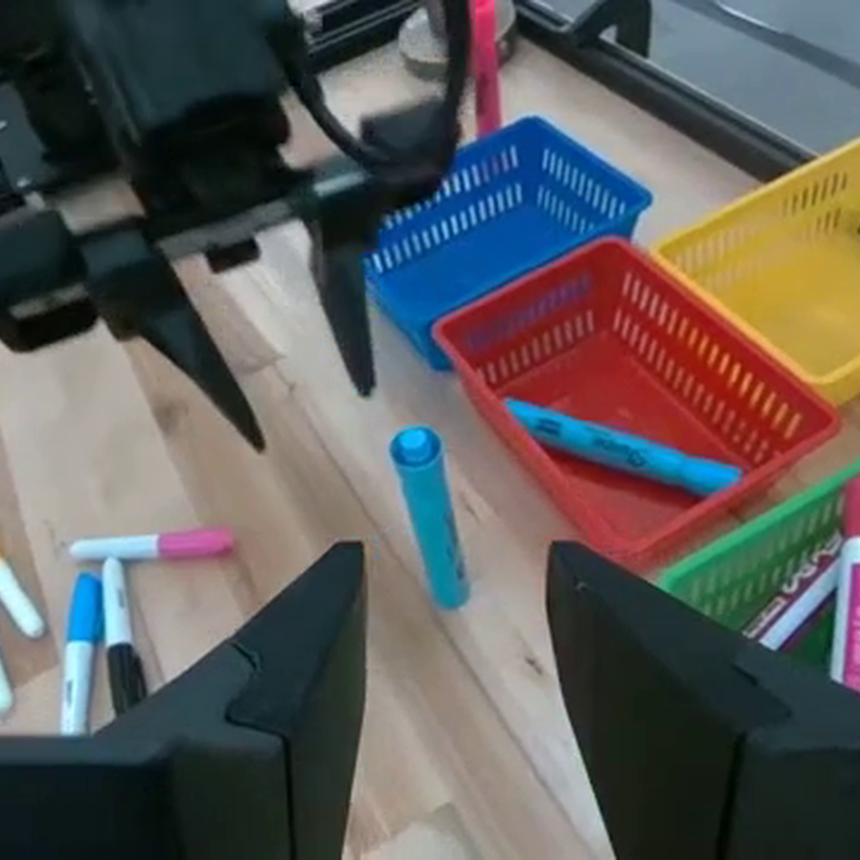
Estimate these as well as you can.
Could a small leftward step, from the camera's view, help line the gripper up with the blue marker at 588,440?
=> no
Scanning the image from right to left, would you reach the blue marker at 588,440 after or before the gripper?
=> before
